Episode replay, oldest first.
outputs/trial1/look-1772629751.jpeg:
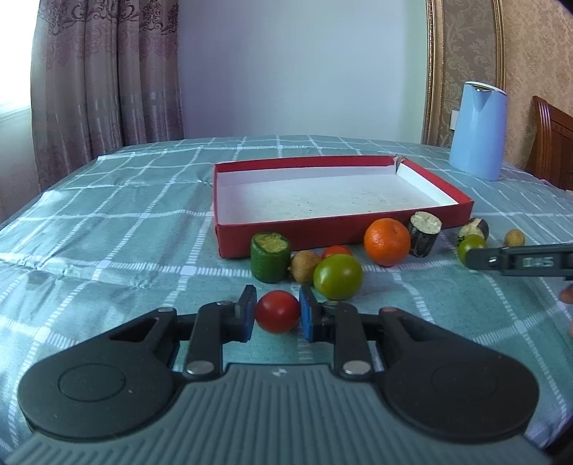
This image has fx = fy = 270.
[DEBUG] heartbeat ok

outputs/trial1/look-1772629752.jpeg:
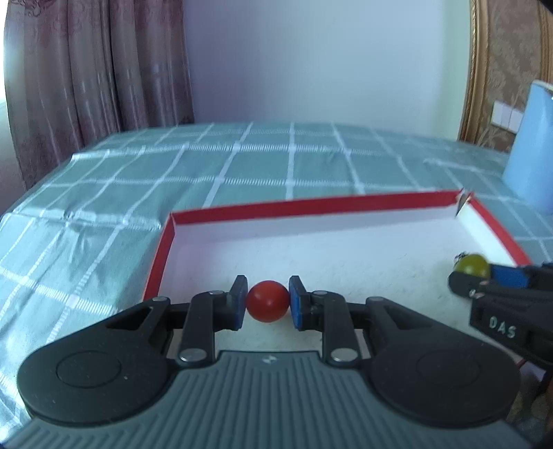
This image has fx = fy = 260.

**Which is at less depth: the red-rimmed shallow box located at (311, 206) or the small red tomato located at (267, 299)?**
The small red tomato.

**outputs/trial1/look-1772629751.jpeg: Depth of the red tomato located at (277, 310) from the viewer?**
0.133 m.

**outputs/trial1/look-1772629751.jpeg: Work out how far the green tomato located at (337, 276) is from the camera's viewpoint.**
0.176 m.

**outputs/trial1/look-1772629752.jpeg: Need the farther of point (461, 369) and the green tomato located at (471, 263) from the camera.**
The green tomato located at (471, 263).

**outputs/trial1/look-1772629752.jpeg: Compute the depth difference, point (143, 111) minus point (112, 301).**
0.700 m.

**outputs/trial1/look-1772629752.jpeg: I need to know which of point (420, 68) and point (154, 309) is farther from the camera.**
Point (420, 68).

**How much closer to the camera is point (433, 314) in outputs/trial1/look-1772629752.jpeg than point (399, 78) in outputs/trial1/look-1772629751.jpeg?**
0.838 m.

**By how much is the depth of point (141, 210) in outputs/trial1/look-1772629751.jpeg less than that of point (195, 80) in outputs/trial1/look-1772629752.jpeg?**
0.787 m.

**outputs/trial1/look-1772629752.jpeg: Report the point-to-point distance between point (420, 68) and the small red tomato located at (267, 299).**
1.065 m.

